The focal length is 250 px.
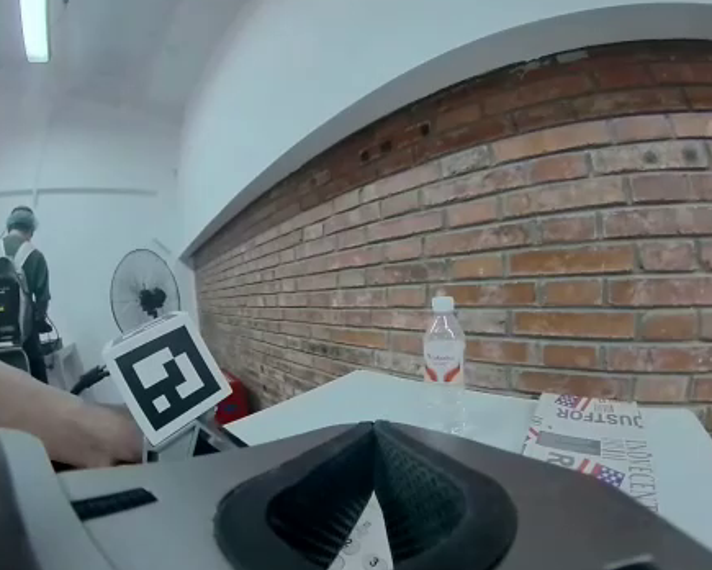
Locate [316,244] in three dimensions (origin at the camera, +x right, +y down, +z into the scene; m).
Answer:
(-0.137, -0.140, 0.855)

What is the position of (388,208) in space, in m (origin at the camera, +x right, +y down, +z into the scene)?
(0.085, -0.202, 0.639)

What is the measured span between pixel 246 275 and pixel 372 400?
1.060 m

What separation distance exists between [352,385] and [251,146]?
3.131 feet

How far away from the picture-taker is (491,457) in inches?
2.61

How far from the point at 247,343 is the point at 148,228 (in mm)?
1878

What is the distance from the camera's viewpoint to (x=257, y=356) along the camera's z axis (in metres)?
1.279

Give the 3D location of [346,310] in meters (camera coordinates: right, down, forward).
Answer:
(-0.031, 0.079, 0.768)

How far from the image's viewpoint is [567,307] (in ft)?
1.195

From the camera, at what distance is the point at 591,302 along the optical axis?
33.4cm

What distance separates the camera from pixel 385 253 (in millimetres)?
651

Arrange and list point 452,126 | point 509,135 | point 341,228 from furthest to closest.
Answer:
point 341,228 > point 452,126 > point 509,135

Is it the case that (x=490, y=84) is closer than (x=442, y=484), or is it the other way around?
(x=442, y=484)

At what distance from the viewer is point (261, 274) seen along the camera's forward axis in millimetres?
1181

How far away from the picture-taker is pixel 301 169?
900mm

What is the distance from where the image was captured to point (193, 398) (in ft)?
0.439

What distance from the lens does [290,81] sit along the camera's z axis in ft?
2.285

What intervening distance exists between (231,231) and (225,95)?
0.820 meters

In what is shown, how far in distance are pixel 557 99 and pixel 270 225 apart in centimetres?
108.0

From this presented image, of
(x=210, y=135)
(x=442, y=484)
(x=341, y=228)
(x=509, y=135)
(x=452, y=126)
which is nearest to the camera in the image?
(x=442, y=484)

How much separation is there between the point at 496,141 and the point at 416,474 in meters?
0.587

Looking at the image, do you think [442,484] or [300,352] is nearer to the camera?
[442,484]

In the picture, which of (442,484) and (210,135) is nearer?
(442,484)
